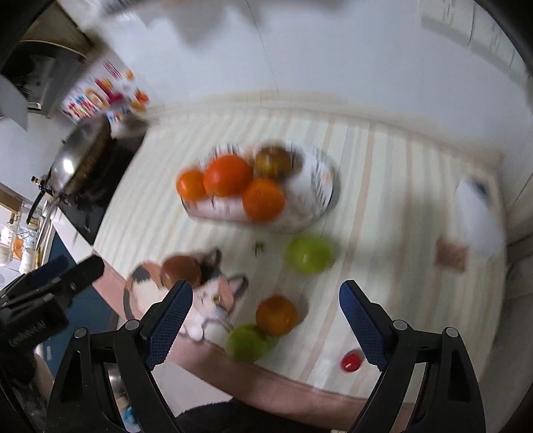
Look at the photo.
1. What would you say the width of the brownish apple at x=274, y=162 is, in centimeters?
The breadth of the brownish apple at x=274, y=162 is about 6.2cm.
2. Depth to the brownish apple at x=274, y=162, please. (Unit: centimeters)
In this image, the depth of the brownish apple at x=274, y=162 is roughly 29.9cm.
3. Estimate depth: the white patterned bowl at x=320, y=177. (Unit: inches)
From the viewpoint of this photo, the white patterned bowl at x=320, y=177 is 12.6in away.
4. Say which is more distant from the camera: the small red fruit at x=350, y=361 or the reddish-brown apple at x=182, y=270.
Between the small red fruit at x=350, y=361 and the reddish-brown apple at x=182, y=270, the greater distance from the camera belongs to the reddish-brown apple.
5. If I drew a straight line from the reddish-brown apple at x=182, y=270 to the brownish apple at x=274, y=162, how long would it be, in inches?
The estimated distance from the brownish apple at x=274, y=162 to the reddish-brown apple at x=182, y=270 is 8.5in.
